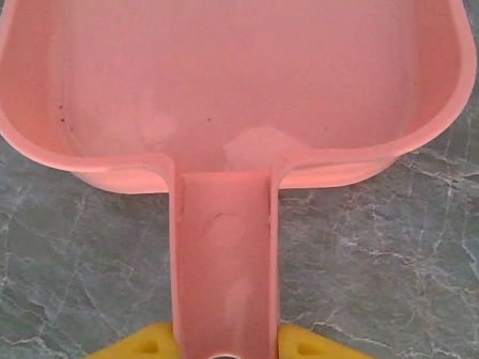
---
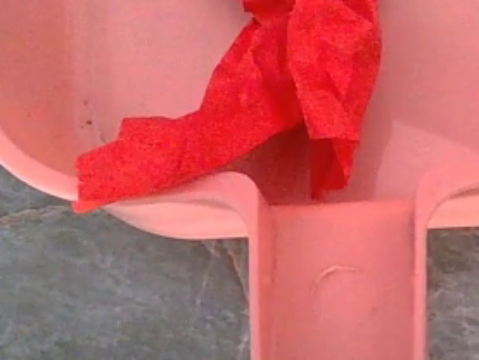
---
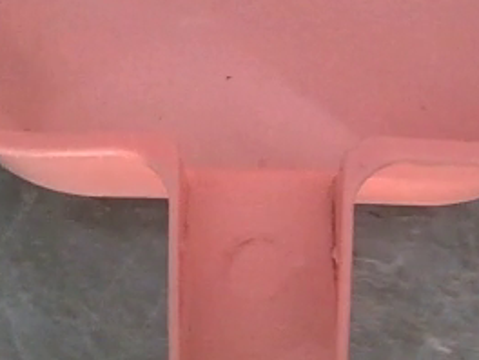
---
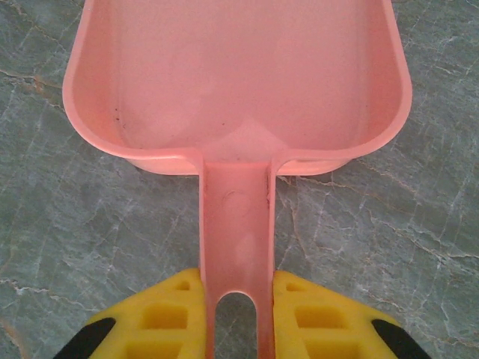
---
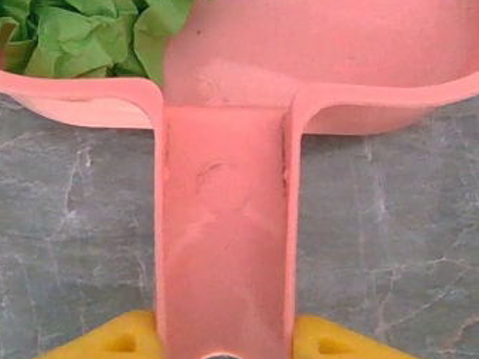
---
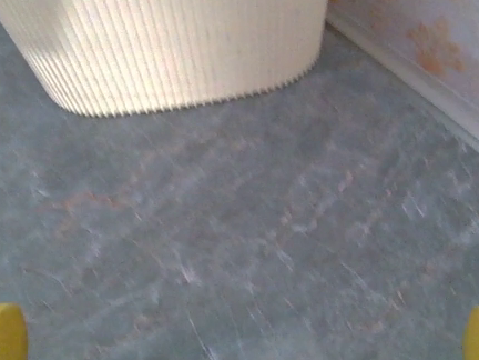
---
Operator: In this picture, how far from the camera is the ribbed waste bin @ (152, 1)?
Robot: About 21.3 cm.
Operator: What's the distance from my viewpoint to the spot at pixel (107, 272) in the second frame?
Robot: 14.5 cm or so.
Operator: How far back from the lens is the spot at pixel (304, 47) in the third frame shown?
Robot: It's about 14.4 cm away.
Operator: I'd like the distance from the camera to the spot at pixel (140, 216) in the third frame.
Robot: Estimated at 14.4 cm.
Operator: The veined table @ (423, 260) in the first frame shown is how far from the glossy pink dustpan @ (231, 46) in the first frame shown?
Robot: roughly 9.5 cm
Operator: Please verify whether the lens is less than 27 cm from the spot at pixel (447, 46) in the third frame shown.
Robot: yes
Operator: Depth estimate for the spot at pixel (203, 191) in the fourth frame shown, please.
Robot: Roughly 9.8 cm.
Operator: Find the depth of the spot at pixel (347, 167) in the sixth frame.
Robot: Maybe 23.6 cm.
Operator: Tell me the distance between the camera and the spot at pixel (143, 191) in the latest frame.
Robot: About 23.7 cm.
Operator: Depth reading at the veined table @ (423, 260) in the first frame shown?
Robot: Approximately 12.7 cm.
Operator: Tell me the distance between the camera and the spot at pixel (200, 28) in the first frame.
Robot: I'd estimate 15.0 cm.
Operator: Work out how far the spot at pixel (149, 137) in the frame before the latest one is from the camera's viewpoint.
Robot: Maybe 14.1 cm.
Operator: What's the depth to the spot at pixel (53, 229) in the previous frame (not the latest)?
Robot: 13.7 cm, roughly.
